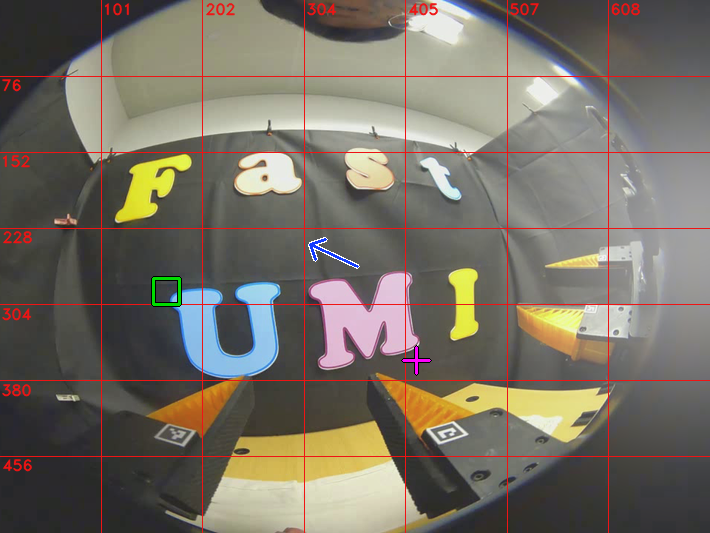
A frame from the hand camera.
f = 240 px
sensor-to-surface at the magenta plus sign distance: 80cm
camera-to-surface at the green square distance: 55cm
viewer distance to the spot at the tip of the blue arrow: 73cm
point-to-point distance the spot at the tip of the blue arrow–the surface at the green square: 50cm
